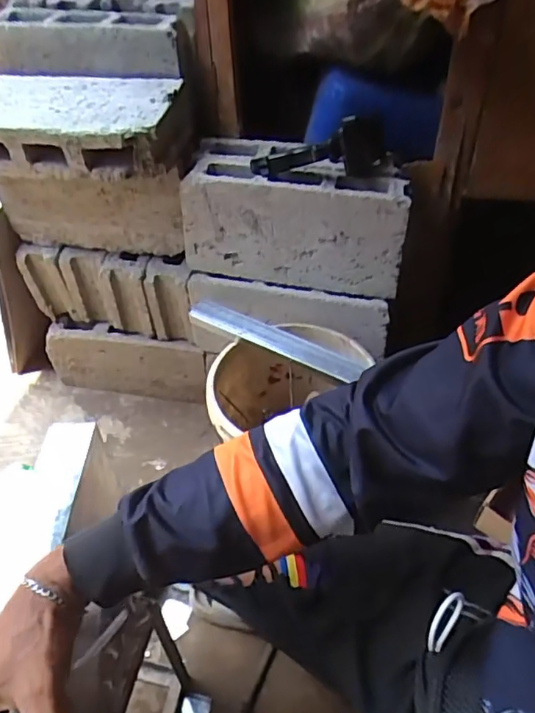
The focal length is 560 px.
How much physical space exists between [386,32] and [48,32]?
61.7 cm

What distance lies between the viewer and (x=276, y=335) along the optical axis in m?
1.013

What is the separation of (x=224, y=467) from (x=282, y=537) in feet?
0.219

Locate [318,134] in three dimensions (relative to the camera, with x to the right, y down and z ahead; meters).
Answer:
(0.105, -0.457, 1.152)

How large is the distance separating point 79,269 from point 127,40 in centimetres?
46.1

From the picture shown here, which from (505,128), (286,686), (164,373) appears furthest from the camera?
(164,373)

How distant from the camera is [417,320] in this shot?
1.320m

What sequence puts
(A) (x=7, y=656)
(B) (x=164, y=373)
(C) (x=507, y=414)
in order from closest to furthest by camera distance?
(C) (x=507, y=414) < (A) (x=7, y=656) < (B) (x=164, y=373)

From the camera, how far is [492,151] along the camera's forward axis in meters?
1.082

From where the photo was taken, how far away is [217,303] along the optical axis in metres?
1.092

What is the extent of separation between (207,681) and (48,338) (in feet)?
2.708

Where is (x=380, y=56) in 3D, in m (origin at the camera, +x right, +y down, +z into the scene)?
(0.203, -0.539, 1.004)

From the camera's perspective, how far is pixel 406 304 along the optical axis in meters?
1.283

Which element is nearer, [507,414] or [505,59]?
[507,414]

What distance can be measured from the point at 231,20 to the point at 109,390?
2.914ft

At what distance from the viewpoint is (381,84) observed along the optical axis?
3.448 ft

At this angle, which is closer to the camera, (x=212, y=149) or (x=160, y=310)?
(x=212, y=149)

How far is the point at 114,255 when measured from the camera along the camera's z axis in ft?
3.919

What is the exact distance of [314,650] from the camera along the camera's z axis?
53.0 cm

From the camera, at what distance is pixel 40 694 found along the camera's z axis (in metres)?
0.346

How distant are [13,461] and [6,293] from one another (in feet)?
1.260

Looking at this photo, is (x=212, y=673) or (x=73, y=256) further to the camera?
(x=73, y=256)

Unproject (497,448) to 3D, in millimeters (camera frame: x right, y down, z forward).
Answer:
(135, 53, 326)
